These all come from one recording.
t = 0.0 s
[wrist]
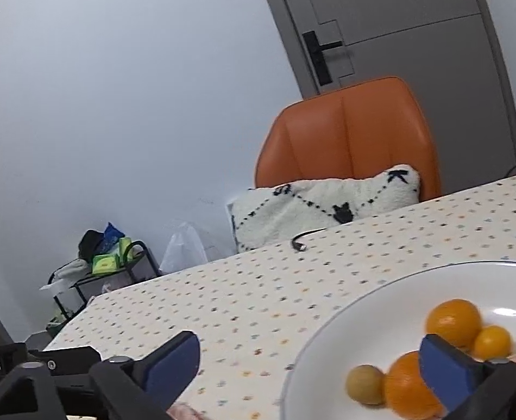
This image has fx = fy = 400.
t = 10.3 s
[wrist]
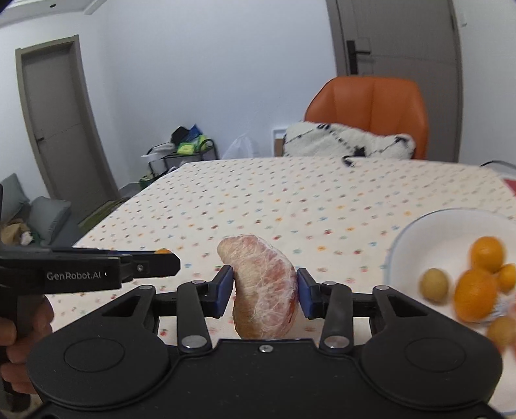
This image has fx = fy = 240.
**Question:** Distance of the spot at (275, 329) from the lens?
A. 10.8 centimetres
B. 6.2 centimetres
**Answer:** A.

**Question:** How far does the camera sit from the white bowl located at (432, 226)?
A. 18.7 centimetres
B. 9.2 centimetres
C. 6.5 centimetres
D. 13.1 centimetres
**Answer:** A.

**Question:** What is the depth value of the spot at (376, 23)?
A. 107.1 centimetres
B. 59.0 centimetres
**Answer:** A.

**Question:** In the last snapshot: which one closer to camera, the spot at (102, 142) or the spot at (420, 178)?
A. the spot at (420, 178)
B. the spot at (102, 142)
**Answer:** A.

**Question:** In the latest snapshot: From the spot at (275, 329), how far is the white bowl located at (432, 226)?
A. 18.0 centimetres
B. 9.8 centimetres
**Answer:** A.

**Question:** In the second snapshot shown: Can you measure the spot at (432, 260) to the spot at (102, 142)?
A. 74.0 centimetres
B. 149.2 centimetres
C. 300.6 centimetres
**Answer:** C.

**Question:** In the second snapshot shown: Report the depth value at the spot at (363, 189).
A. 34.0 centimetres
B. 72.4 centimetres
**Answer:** A.

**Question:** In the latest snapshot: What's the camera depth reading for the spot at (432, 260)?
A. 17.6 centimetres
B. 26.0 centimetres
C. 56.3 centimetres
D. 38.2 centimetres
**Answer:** A.

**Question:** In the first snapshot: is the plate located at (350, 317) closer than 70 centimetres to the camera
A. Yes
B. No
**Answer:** A.

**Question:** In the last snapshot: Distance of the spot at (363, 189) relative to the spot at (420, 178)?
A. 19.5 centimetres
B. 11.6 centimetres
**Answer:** B.

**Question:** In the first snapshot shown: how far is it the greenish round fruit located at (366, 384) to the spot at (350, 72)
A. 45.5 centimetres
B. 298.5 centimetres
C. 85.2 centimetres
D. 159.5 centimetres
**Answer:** D.

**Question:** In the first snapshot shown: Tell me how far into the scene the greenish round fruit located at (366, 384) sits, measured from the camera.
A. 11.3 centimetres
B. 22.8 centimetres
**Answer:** B.

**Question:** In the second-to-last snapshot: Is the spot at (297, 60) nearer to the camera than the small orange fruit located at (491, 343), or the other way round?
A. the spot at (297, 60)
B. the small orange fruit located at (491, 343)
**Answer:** B.

